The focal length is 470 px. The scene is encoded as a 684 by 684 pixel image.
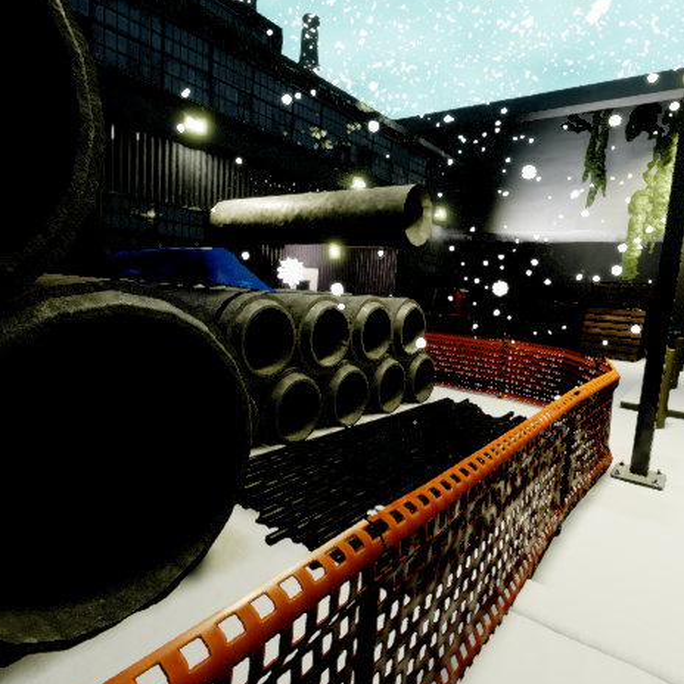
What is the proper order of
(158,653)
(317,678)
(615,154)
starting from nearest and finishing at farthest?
(158,653), (317,678), (615,154)

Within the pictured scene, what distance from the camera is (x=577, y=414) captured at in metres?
3.97

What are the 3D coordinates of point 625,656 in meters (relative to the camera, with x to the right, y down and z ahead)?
(1.49, 1.65, 2.42)

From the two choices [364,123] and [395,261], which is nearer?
[364,123]

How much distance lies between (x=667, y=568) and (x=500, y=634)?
191 centimetres

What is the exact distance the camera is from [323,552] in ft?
4.44

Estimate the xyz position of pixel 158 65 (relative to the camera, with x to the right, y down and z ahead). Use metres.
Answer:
(-3.83, -5.79, 10.03)

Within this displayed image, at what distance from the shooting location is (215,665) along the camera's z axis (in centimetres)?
100

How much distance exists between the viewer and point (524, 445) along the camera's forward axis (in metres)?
2.67

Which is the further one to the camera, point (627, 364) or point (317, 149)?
point (627, 364)

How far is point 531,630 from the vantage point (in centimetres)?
261

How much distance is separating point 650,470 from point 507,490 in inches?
160

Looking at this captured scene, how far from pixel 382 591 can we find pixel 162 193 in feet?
31.5

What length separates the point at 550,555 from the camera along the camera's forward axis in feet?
12.0

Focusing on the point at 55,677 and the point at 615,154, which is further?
the point at 615,154

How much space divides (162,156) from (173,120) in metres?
0.85

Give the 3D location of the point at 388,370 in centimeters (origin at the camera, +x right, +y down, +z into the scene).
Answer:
(80, 49, 802)

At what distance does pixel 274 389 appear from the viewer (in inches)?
223

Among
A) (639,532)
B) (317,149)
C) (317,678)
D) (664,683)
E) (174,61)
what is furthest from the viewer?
(317,149)

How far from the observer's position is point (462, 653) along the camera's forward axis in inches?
94.9

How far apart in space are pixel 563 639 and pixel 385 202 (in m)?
7.09

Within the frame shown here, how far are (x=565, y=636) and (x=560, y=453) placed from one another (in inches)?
59.1

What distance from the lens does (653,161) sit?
733 inches
